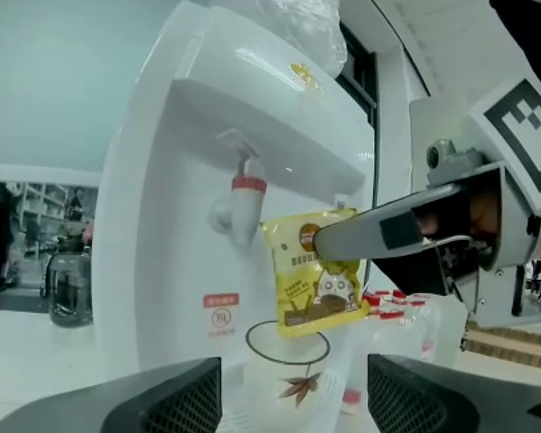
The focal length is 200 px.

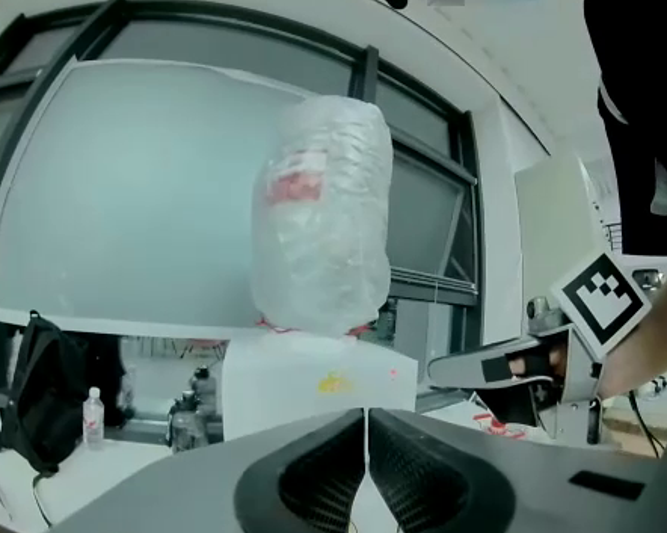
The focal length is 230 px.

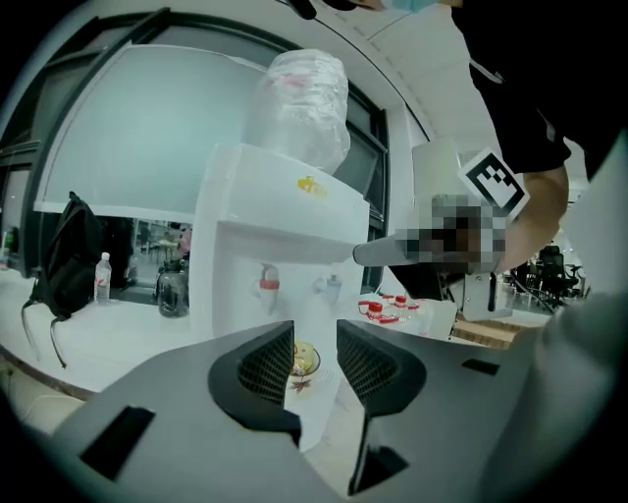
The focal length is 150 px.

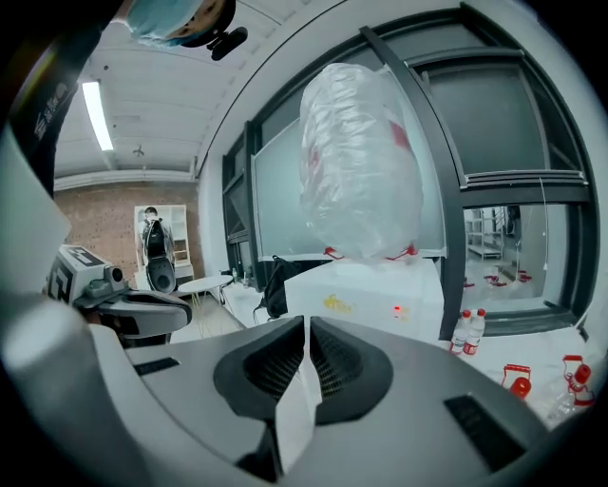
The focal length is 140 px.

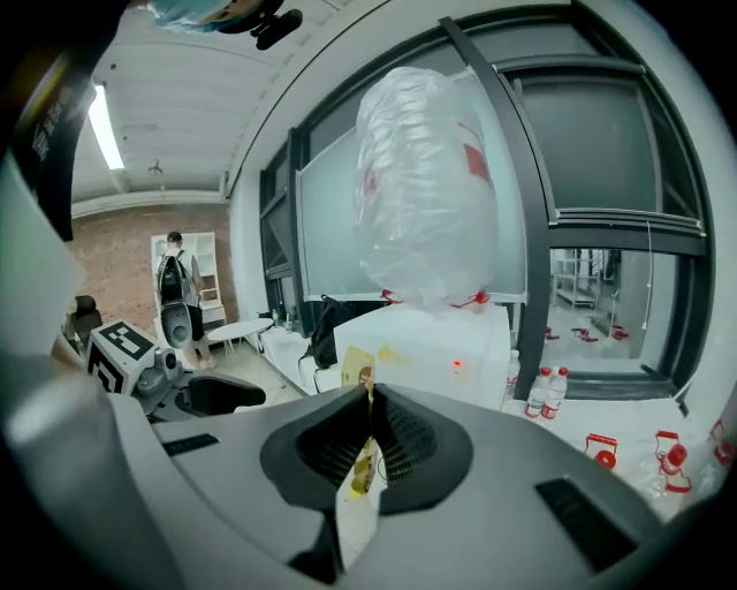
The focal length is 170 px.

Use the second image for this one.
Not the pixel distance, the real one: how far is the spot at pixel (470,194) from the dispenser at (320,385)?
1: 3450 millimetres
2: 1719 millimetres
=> 2
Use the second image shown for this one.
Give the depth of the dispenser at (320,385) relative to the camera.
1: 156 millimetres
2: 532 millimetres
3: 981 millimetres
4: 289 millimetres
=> 4
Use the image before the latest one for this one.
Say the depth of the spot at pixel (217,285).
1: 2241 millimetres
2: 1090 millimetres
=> 2
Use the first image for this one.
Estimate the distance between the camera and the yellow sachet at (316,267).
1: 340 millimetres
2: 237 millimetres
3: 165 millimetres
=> 3
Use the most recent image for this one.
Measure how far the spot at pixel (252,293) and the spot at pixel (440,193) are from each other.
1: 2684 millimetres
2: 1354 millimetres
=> 1
